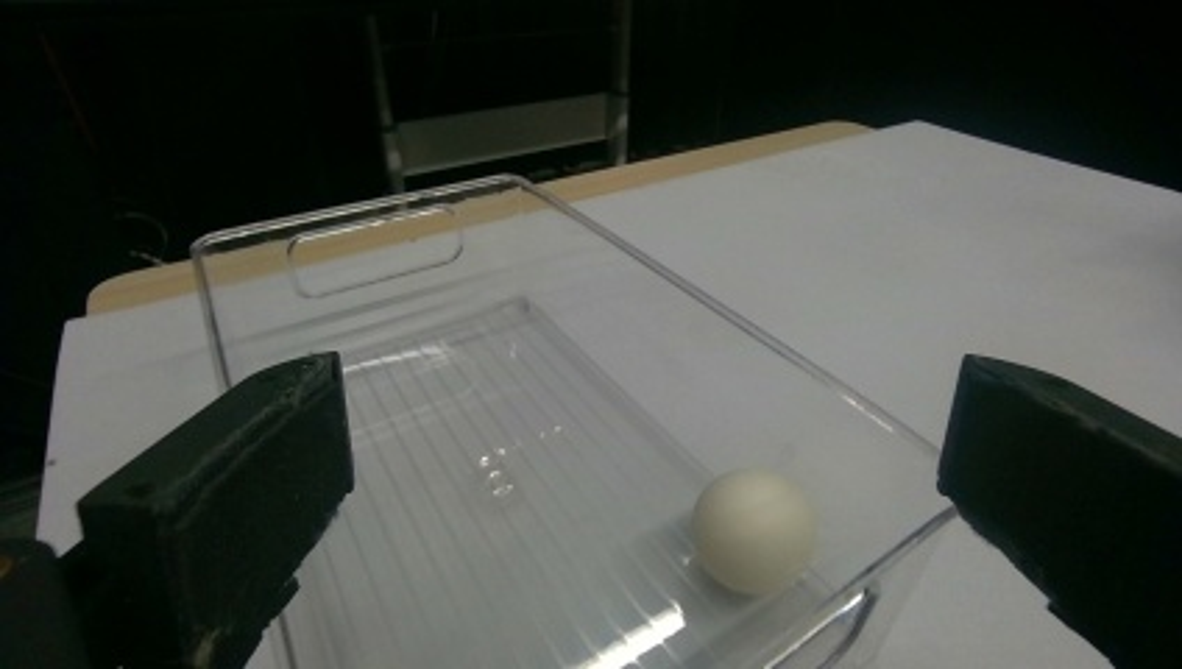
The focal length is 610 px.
(1) Would a 50 mm slot accommodate the ball at (754, 531) widthwise?
Solution: yes
